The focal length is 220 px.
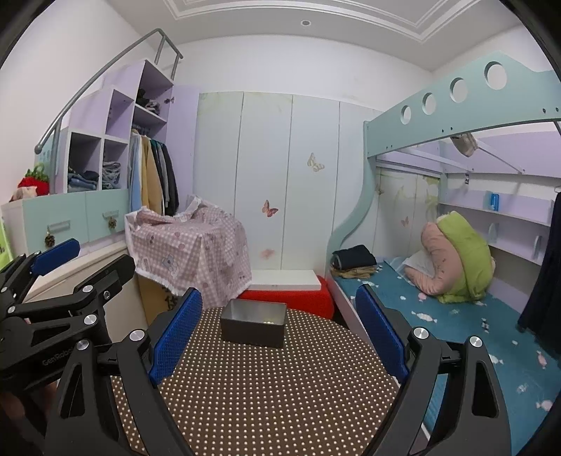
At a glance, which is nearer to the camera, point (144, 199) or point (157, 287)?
point (157, 287)

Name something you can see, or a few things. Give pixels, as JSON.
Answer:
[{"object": "beads", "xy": [269, 322]}]

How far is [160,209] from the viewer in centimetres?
129.3

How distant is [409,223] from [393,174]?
47.7 cm

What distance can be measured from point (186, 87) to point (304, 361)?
1.961 metres

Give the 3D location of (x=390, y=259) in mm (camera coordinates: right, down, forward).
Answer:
(1051, 237, 1802)

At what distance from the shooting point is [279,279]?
63.16 inches

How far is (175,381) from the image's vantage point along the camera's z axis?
30.8cm

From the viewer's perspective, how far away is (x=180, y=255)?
0.966m

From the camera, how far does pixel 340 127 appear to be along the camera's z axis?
1.599 m

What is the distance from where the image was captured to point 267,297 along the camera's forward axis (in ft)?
4.845

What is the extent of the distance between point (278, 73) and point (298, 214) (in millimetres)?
1252

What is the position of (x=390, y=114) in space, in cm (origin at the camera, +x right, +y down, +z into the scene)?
(75.7, -79.2, 114.5)

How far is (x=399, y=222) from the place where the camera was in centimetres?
175.0

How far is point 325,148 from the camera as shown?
1.632m

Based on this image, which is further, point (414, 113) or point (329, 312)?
point (329, 312)

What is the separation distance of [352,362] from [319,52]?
2.227m

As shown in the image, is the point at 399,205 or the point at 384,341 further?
the point at 399,205
